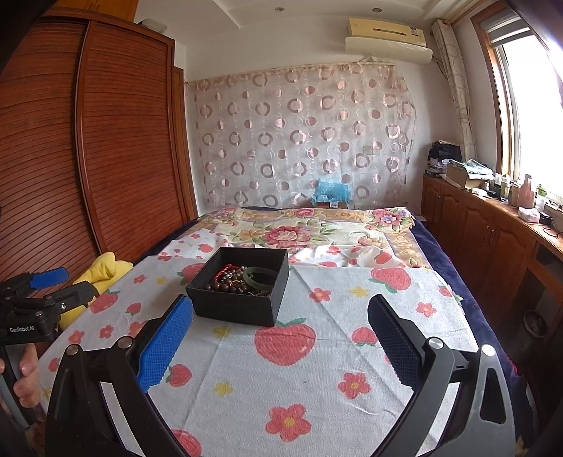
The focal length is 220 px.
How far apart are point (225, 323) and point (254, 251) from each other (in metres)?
0.137

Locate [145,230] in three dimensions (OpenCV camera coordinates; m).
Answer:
(-0.741, -0.038, 1.029)

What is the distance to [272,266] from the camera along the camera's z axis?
1.229ft

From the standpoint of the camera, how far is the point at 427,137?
1.618m

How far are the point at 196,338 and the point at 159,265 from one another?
0.261 m

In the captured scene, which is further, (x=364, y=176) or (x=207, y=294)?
(x=364, y=176)

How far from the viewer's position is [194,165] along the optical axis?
219.9 centimetres

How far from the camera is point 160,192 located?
114.4 cm

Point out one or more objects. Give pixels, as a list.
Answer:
- window counter (506, 207)

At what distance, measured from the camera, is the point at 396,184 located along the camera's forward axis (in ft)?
6.148

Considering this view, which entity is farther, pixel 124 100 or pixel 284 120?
pixel 284 120

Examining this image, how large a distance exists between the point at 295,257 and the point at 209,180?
1.721 meters

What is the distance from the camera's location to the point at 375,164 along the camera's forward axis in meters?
1.858

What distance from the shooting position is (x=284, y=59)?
63.09 inches

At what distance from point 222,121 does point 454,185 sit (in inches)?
87.63

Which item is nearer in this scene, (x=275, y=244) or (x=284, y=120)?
(x=275, y=244)

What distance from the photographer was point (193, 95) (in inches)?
73.23

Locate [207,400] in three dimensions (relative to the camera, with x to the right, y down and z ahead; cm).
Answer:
(-7.9, 17.8, 17.6)
